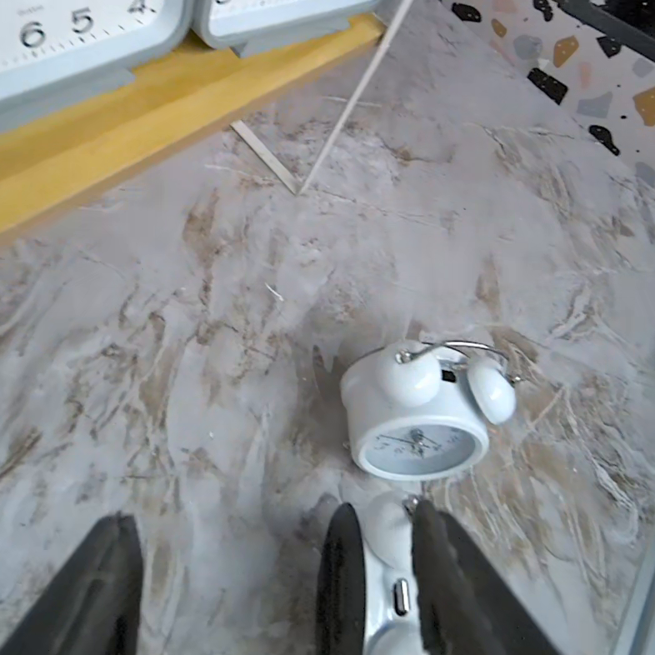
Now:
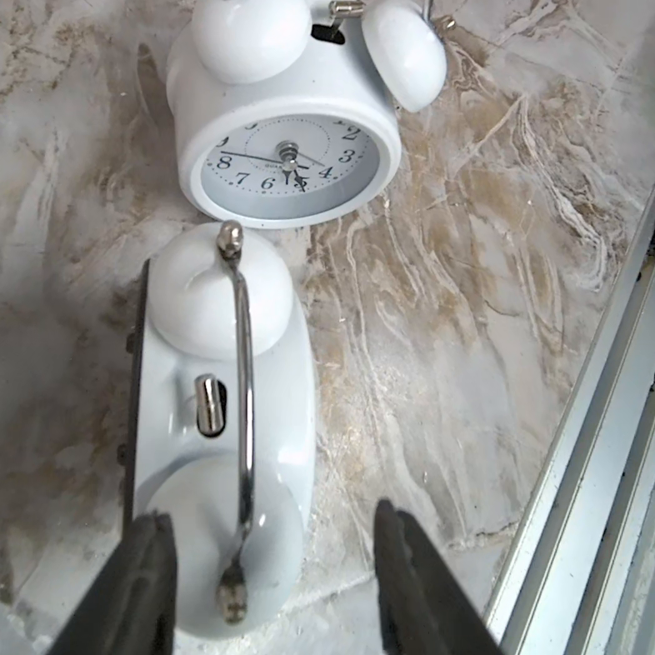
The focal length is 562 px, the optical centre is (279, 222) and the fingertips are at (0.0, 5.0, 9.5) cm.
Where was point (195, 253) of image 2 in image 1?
[392, 508]
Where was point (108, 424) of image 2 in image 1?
[299, 609]
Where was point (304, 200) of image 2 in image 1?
[421, 462]
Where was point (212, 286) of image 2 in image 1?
[402, 528]
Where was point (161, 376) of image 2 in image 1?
[375, 576]
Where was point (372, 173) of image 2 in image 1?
[468, 454]
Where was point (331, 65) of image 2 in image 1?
[450, 396]
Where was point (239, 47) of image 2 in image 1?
[404, 389]
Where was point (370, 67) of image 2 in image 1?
[471, 397]
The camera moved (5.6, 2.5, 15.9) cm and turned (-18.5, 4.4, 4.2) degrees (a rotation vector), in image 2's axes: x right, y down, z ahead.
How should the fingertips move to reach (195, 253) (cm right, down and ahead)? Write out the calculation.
Same point in image 1: (392, 508)
Lens distortion: small
Without the rotation = (392, 508) rotated by (18.5, -4.4, -4.2) degrees = (351, 297)
Parallax in x = 351 - 195 = 156 px
Pixels from centre = 351 - 279 = 72 px
Depth = (focal length * move right - pixels from centre * move ahead) / parallax = (562 * 5.6 - 72 * 15.9) / 156 = (3147.2 - 1144.8) / 156 = 2002.4 / 156 = 12.8 cm
Right of the camera = (x - centre x) * depth / focal length = (195 - 279) * 12.8 / 562 = -1.9 cm
Down from the camera = (y - centre y) * depth / focal length = (253 - 222) * 12.8 / 562 = 0.7 cm
From the fingertips = (right, down, depth) - fingertips = (-1.9, 0.7, 12.8) - (0.0, 5.0, 9.5) = (-1.9, -4.3, 3.3) cm
Would closing now pinch that exact spot? no
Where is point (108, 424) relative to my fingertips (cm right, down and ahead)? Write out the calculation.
Same point in image 1: (299, 609)
Lens distortion: small
Without the rotation = (299, 609) rotated by (18.5, -4.4, -4.2) degrees = (274, 383)
Parallax in x = 274 - 108 = 166 px
Pixels from centre = 274 - 279 = -5 px
Depth = (focal length * move right - pixels from centre * move ahead) / parallax = (562 * 5.6 - (-5) * 15.9) / 166 = (3147.2 - (-79.5)) / 166 = 3226.7 / 166 = 19.4 cm
Right of the camera ~ -5.9 cm
Down from the camera ~ 6.5 cm
From the fingertips = (right, down, depth) - fingertips = (-5.9, 6.5, 19.4) - (0.0, 5.0, 9.5) = (-5.9, 1.5, 9.9) cm
Would closing now pinch that exact spot? no
